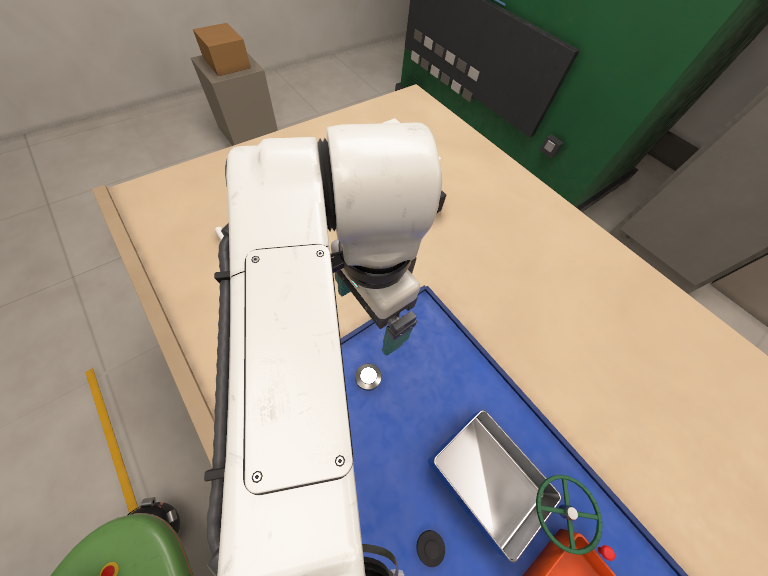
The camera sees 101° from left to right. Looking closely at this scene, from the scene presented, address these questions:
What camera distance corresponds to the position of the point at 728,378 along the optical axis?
2.652 feet

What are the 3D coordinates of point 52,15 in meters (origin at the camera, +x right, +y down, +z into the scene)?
(-1.910, -1.570, 1.807)

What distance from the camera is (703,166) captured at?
150.8 cm

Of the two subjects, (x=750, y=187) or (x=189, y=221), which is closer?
(x=189, y=221)

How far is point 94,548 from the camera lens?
912 millimetres

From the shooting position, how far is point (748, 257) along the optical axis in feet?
5.052

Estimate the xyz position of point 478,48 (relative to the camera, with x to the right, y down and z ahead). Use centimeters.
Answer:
(56.4, -142.9, 187.2)

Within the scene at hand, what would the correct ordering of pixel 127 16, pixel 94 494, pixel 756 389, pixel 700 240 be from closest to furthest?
pixel 756 389 → pixel 94 494 → pixel 700 240 → pixel 127 16

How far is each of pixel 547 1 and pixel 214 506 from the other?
2205 mm

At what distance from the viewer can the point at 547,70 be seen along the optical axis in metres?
1.633

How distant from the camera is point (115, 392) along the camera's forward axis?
1.358 metres

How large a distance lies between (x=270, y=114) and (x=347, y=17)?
1.466m

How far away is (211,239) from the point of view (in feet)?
2.925

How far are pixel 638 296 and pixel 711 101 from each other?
7.768 ft

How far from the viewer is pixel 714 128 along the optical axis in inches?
87.33

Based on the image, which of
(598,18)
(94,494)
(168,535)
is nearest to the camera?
(168,535)

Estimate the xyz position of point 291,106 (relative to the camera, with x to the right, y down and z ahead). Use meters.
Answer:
(-0.731, -1.435, 2.480)

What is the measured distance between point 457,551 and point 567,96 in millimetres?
2018

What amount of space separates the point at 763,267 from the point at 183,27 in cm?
387.0

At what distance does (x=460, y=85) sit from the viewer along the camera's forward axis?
2.092 metres

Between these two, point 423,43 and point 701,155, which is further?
point 423,43

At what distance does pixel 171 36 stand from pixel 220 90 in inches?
33.91

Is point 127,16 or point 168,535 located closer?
point 168,535
